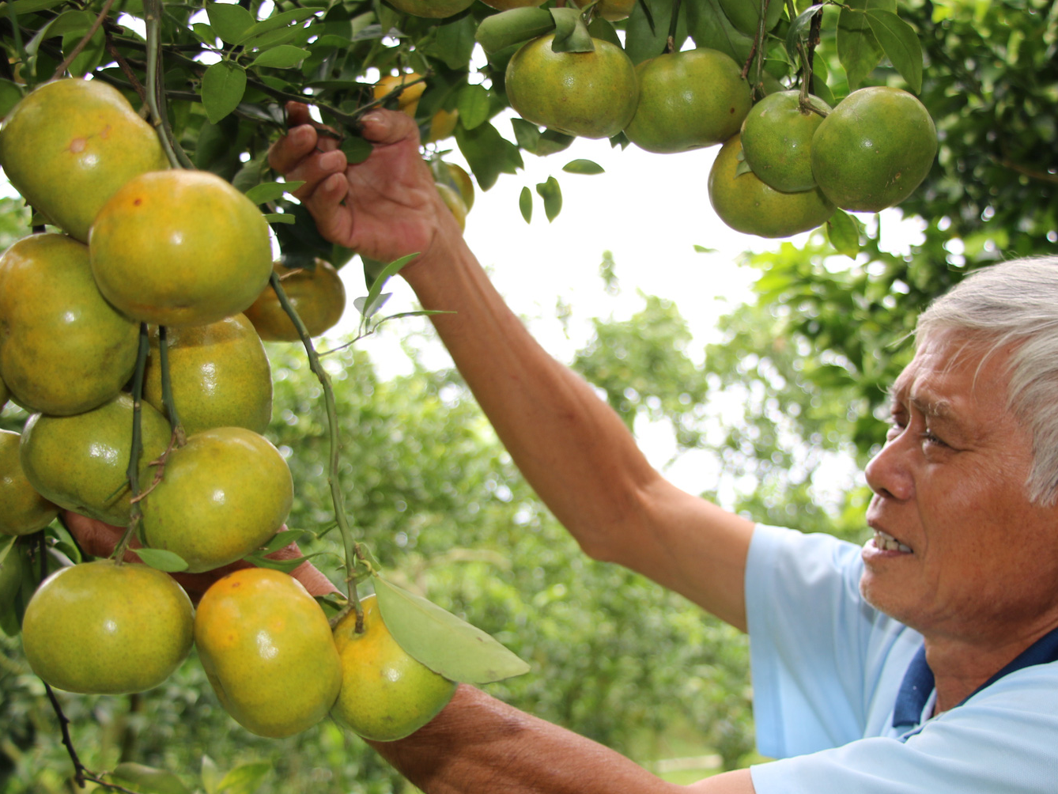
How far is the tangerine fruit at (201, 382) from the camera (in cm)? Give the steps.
Endpoints: (145, 374), (270, 375)
Real size ≈ 7.0 cm
Apparent size = sqrt((270 - 145)^2 + (375 - 374)^2) = 125 px
Focal length ≈ 1150 px
Depth = focal length * real size / apparent size = 1150 * 7.0 / 125 = 64.4 cm
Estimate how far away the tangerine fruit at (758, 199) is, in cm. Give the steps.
Endpoints: (720, 149), (826, 221)
Real size ≈ 8.6 cm
Apparent size = sqrt((826 - 720)^2 + (221 - 149)^2) = 128 px
Depth = focal length * real size / apparent size = 1150 * 8.6 / 128 = 77.3 cm
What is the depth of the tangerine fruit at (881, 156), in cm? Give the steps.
Endpoints: (811, 148), (937, 148)
Real size ≈ 7.4 cm
Apparent size = 937 - 811 = 126 px
Depth = focal length * real size / apparent size = 1150 * 7.4 / 126 = 67.5 cm
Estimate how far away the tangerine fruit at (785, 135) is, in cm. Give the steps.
Endpoints: (786, 89), (786, 193)
Real size ≈ 6.3 cm
Apparent size = 193 - 89 = 104 px
Depth = focal length * real size / apparent size = 1150 * 6.3 / 104 = 69.7 cm
